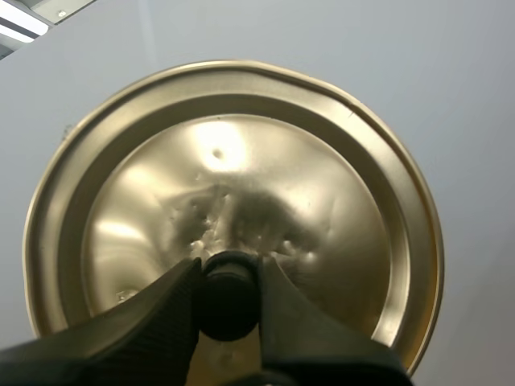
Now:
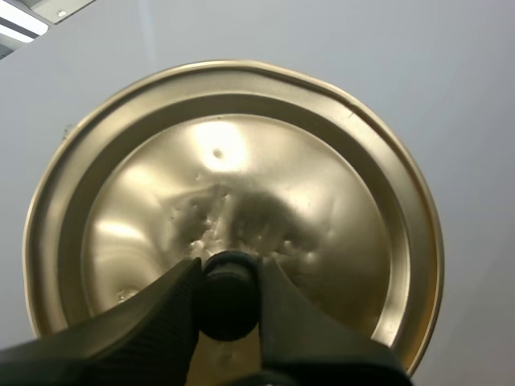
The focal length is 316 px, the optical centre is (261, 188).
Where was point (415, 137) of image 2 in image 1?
[415, 137]
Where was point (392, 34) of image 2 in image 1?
[392, 34]
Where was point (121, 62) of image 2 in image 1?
[120, 62]
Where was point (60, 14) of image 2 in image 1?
[60, 15]
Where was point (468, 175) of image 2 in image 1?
[469, 176]
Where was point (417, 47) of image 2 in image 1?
[417, 48]
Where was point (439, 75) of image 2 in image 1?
[440, 75]
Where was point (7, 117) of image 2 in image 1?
[6, 117]
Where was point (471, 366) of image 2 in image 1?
[471, 367]
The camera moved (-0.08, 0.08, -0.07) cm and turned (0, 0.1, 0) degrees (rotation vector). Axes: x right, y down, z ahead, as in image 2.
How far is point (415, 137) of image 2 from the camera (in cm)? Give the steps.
Match in image 1: (415, 137)
Lens distortion: small
With the camera's turn undone = (415, 137) rotated by (0, -0.1, 0) degrees = (414, 137)
Disparity in x = 414 − 415 = -1 px, too small to triangulate
Depth by eye ≈ 35.8 cm
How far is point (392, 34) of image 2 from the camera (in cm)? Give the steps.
Match in image 1: (392, 34)
Lens distortion: small
With the camera's turn undone = (392, 34) rotated by (0, -0.1, 0) degrees = (391, 34)
Disparity in x = 391 − 392 = -1 px, too small to triangulate
Depth by eye ≈ 32.9 cm
